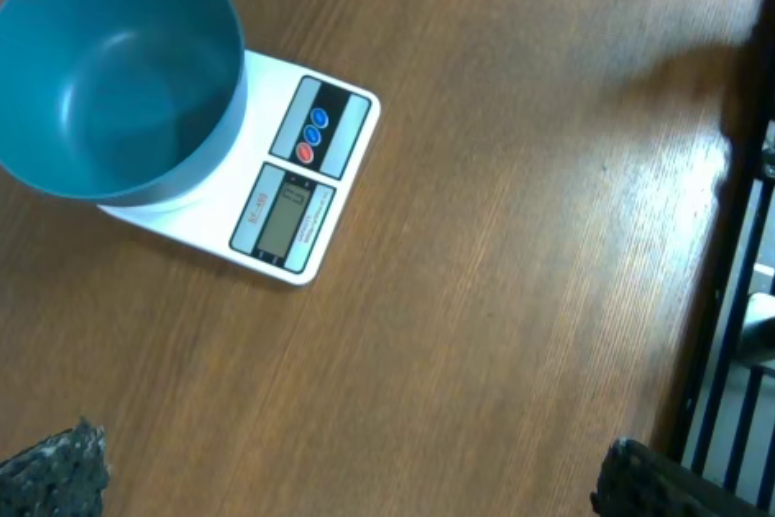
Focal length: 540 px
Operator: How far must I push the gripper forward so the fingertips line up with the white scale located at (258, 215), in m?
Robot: Around 0.284 metres to go.
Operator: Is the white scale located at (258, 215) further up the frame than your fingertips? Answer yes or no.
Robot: Yes.
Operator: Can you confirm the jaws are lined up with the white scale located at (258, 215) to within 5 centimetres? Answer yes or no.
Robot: no
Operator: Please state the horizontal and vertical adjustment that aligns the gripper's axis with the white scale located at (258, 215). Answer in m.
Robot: It's 0.072 metres left and 0.055 metres down.
